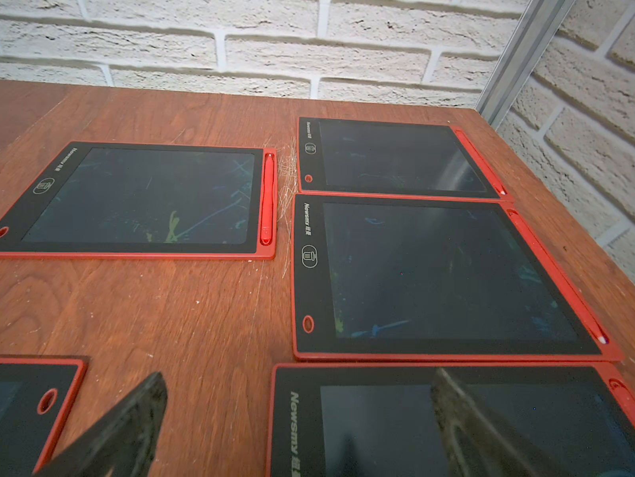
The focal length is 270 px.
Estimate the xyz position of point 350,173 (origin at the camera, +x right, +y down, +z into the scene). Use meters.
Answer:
(0.032, -0.061, 0.273)

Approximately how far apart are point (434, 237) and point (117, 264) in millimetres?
248

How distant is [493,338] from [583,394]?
0.051 meters

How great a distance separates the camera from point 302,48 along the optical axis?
0.360m

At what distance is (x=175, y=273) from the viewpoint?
18.7 centimetres

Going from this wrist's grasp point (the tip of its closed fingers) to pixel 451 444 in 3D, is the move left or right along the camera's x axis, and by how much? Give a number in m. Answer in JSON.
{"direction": "right", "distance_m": 0.048}

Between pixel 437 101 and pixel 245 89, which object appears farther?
pixel 437 101

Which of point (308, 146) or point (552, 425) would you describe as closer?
point (552, 425)

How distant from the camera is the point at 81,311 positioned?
0.534 feet

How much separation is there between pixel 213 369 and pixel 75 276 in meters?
0.119

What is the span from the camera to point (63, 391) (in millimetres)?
134

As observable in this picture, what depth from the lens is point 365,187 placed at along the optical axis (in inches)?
10.24

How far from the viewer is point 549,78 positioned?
0.369 metres

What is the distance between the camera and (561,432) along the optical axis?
15.6 cm

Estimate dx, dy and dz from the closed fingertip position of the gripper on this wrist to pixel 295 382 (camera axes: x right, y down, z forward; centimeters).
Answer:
(-0.8, 2.7, 5.7)

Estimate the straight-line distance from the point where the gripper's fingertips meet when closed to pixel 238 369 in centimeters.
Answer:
7.5

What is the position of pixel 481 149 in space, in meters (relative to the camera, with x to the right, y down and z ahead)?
(0.208, -0.107, 0.354)

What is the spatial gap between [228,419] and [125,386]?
2.36 inches

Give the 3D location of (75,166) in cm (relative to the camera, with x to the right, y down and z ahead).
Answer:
(-22.9, -6.3, 23.7)

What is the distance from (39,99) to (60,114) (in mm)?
54

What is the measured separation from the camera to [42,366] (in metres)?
0.140

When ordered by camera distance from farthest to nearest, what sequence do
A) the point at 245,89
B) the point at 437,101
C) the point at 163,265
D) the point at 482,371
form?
the point at 437,101 > the point at 245,89 > the point at 163,265 > the point at 482,371

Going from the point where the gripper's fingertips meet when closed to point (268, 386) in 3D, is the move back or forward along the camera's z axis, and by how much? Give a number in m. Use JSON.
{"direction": "forward", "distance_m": 0.056}

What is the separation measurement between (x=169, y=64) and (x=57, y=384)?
37.3cm

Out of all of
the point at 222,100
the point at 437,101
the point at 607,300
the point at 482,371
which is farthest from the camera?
the point at 437,101

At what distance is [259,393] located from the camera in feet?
0.488

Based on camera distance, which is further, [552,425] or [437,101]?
[437,101]
